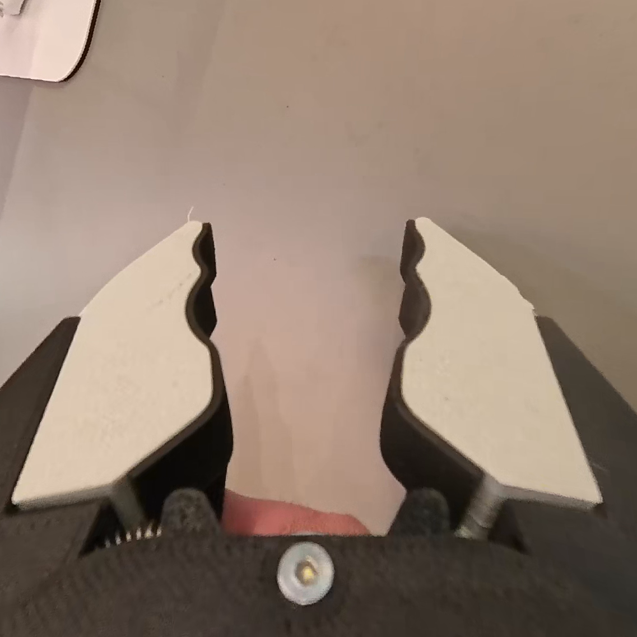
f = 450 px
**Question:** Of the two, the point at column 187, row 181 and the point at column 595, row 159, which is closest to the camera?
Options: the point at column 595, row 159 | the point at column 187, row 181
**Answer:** the point at column 595, row 159

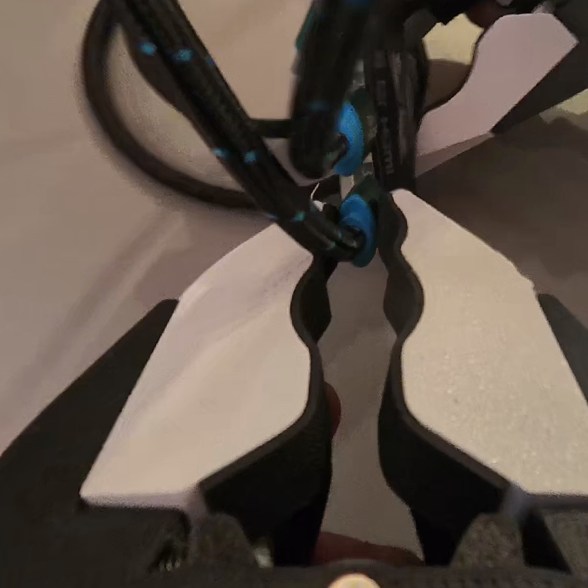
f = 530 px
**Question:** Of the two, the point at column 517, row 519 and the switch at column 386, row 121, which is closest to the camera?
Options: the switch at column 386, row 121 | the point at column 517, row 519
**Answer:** the point at column 517, row 519

